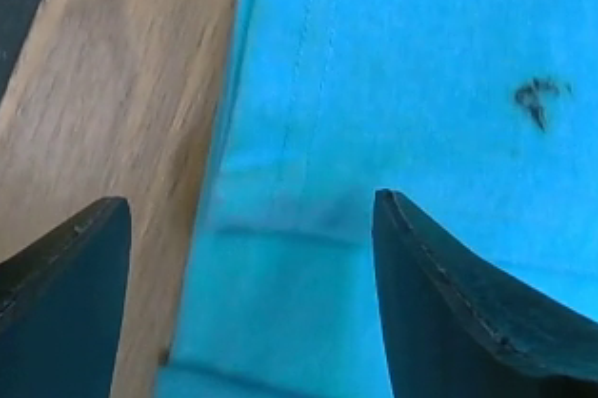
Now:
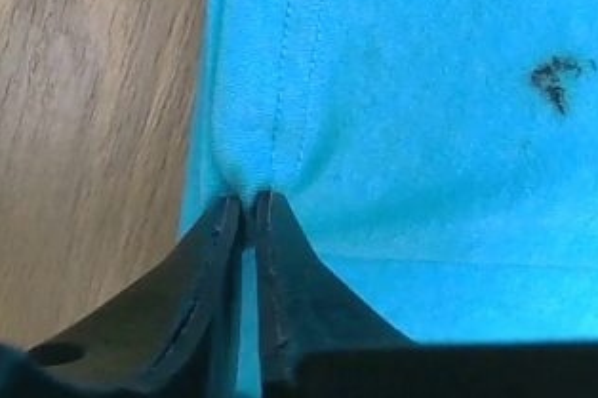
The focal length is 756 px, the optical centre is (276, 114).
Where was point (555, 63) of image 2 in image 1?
[535, 84]
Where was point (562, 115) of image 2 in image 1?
[542, 130]
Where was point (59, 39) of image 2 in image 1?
[102, 44]
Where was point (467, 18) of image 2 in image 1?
[458, 42]
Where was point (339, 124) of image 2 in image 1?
[343, 130]
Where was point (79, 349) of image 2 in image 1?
on the gripper
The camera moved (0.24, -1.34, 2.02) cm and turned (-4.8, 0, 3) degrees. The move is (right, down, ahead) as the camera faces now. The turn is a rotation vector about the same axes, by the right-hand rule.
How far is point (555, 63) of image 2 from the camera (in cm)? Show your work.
In image 1: (535, 84)
Lens distortion: small
Corrected for the turn = (535, 84) rotated by (4.8, 0, -3) degrees = (533, 7)
Shift in y = 7 − 63 = -56 px
Pixels from centre = 7 − 114 = -107 px
Depth = (focal length × move down − pixels from centre × move ahead) / shift = (756 × (-1.34) − (-107) × 2.02) / (-56) = (-1013.04 − (-216.14)) / (-56) = -796.9 / (-56) = 14.2 cm
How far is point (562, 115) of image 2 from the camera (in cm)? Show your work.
In image 1: (542, 130)
Lens distortion: small
Corrected for the turn = (542, 130) rotated by (4.8, 0, -3) degrees = (541, 53)
Shift in y = 53 − 115 = -62 px
Pixels from centre = 53 − 114 = -61 px
Depth = (focal length × move down − pixels from centre × move ahead) / shift = (756 × (-1.34) − (-61) × 2.02) / (-62) = (-1013.04 − (-123.22)) / (-62) = -889.82 / (-62) = 14.4 cm
